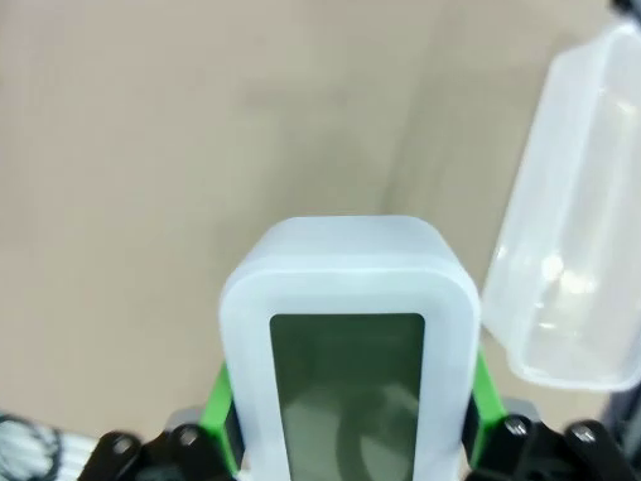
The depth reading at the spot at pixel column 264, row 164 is 37.5 cm.
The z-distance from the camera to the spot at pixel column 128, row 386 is 39.2 cm.
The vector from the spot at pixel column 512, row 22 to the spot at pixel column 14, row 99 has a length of 46.5 cm.
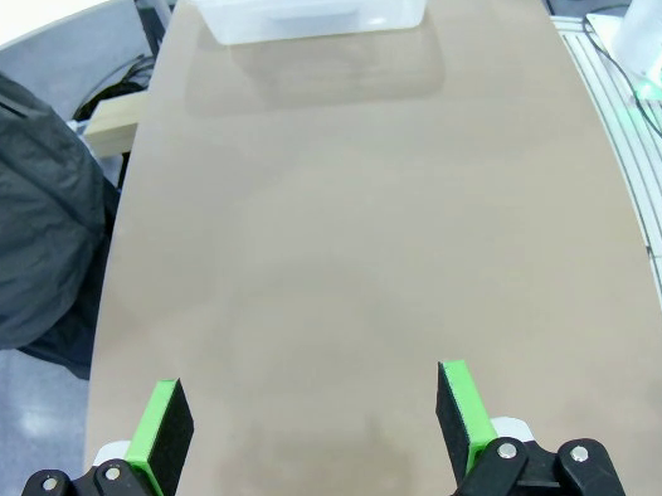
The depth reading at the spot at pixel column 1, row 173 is 43.1 cm.
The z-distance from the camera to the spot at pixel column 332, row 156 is 50.0 cm.
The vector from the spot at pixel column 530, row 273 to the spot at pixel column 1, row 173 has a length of 59.1 cm.
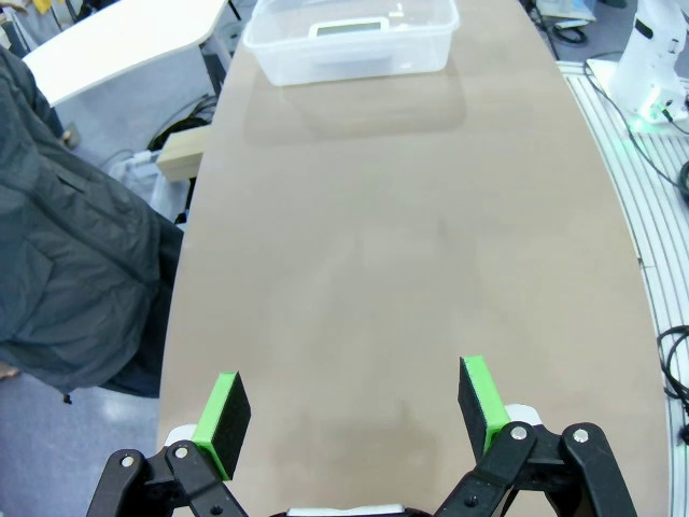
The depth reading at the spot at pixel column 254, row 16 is 55.6 cm.
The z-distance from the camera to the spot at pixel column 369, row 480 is 35.3 cm.
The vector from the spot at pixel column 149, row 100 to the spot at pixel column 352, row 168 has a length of 225.3 cm.
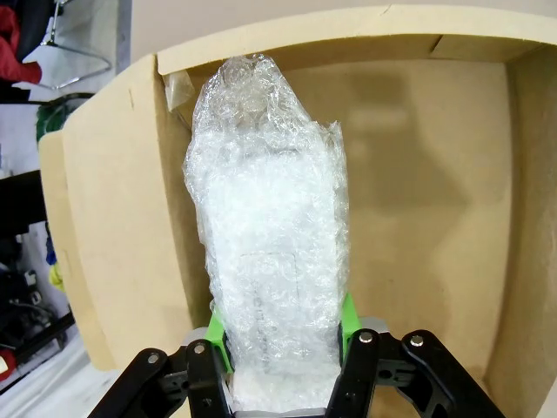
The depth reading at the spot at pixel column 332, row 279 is 11.4 cm.
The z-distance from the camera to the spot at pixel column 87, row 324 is 24.1 cm.
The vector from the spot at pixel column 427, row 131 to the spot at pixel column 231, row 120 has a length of 12.6 cm.
